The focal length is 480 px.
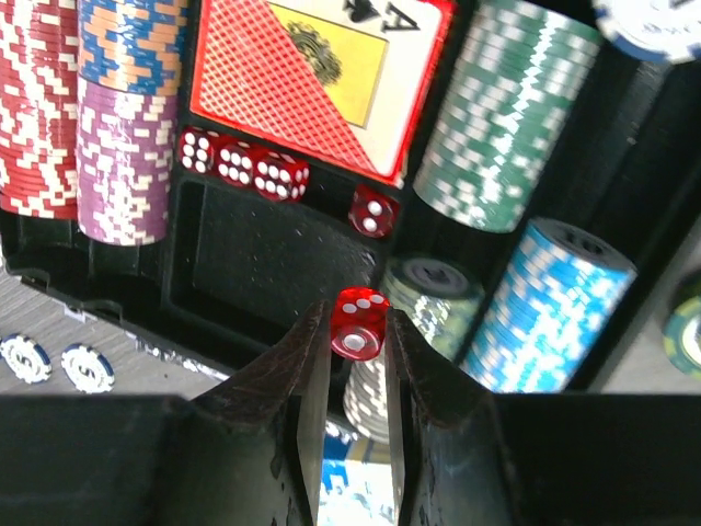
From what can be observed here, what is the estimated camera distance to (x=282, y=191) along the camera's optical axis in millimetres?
197

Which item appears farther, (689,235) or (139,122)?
(139,122)

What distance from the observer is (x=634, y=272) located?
15.9cm

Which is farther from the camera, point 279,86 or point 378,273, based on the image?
point 378,273

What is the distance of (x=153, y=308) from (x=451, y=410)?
207 millimetres

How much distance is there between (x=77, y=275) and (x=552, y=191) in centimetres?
23.6

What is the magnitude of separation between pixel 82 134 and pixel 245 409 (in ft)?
0.544

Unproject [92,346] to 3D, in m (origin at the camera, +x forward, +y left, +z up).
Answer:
(0.314, 0.169, -0.055)

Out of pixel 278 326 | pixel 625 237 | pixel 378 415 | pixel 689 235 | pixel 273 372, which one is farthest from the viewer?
pixel 278 326

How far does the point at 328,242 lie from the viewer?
0.223m

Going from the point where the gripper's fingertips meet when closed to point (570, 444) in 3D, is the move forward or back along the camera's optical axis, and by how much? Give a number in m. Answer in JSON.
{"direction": "back", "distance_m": 0.112}

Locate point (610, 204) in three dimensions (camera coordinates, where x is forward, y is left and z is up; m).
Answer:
(0.178, -0.100, 0.023)

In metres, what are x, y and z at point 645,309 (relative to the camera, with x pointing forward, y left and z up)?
(0.165, -0.106, -0.017)

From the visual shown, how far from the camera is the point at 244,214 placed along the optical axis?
231 millimetres

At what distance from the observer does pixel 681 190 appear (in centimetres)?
15.6

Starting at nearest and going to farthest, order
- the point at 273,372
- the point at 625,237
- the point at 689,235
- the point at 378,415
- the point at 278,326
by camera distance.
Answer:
the point at 273,372 → the point at 689,235 → the point at 625,237 → the point at 378,415 → the point at 278,326

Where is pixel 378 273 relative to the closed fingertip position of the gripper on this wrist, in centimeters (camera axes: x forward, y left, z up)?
(6.5, -1.1, 1.3)

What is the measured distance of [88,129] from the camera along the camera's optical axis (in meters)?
0.191

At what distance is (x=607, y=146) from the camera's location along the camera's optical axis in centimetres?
17.1

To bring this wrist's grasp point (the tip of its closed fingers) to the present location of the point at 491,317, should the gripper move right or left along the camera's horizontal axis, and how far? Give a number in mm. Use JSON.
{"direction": "right", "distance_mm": 53}

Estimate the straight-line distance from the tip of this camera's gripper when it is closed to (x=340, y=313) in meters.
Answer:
0.006

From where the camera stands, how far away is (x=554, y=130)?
5.88 inches

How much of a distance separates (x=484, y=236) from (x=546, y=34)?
0.267 feet

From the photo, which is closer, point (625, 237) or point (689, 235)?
point (689, 235)

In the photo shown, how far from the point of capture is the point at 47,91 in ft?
0.647

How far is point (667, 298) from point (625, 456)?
196mm

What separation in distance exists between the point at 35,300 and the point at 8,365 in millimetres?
76
